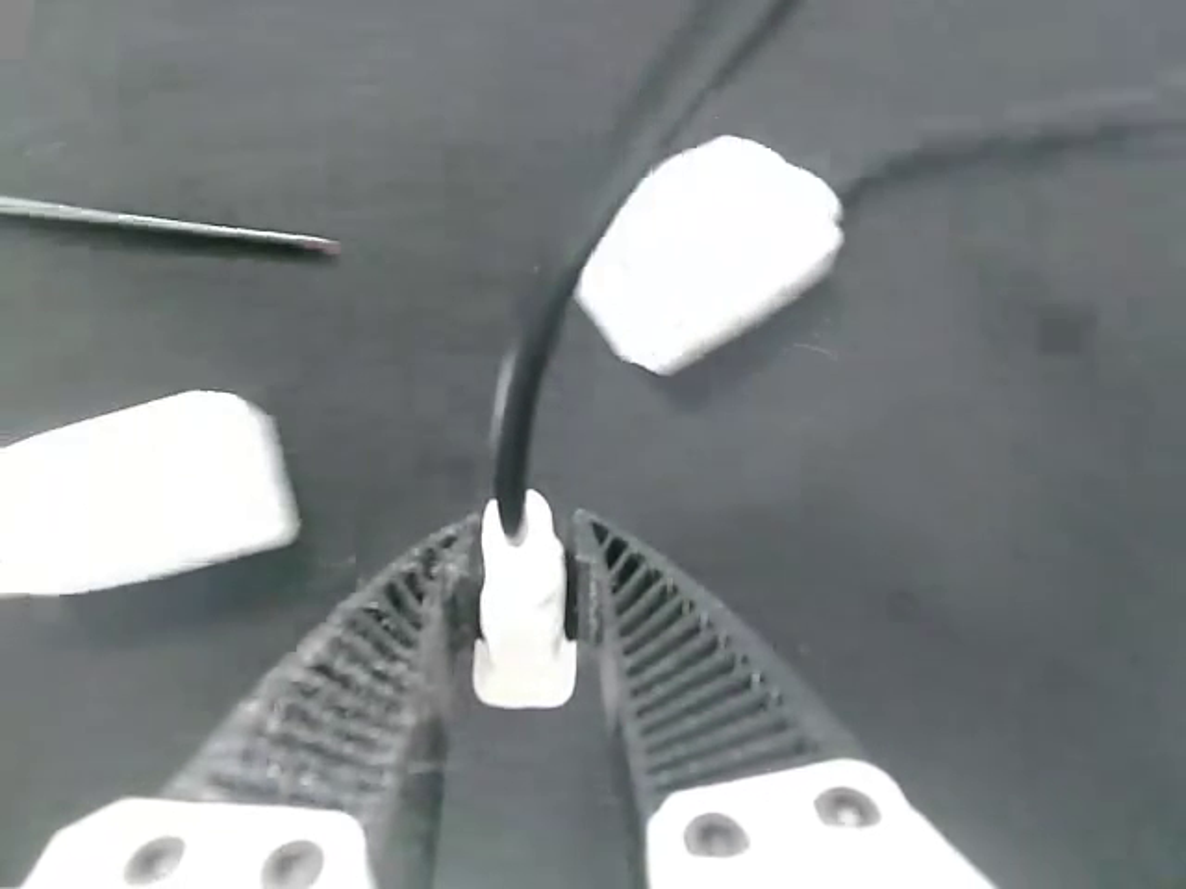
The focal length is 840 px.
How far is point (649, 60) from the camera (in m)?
0.21
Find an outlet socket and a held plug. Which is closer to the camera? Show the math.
Outlet socket: pixel (714, 252), depth: about 17.6 cm
Held plug: pixel (521, 613), depth: about 12.0 cm
Comparison: 12.0 < 17.6
Answer: held plug
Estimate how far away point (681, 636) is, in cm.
10.3
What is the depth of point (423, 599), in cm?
11.0
